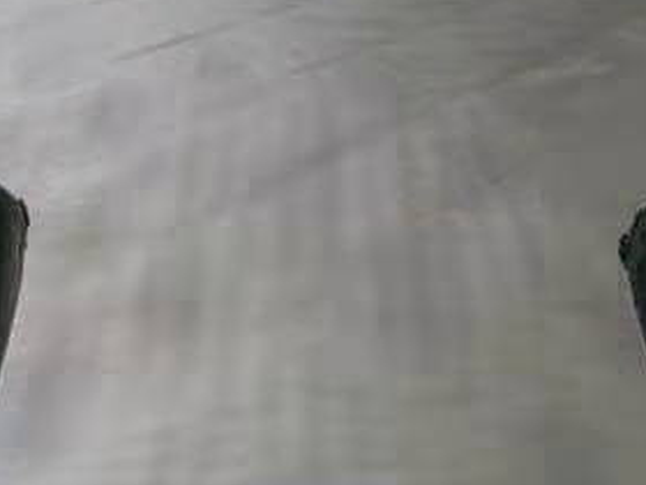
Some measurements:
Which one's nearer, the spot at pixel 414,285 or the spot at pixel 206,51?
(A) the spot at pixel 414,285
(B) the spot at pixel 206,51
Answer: (A) the spot at pixel 414,285
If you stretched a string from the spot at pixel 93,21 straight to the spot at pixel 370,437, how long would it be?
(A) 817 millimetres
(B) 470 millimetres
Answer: (B) 470 millimetres
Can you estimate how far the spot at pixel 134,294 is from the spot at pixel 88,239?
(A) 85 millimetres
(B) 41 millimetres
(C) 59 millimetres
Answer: (C) 59 millimetres
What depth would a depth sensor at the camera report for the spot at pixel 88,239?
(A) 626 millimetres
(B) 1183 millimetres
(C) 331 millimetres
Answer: (A) 626 millimetres
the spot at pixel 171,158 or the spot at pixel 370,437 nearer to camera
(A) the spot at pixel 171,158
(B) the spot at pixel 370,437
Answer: (B) the spot at pixel 370,437
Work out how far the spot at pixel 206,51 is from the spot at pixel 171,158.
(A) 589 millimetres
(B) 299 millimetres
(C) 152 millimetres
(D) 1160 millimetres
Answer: (C) 152 millimetres
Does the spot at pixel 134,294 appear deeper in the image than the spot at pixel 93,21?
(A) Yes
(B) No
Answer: (B) No
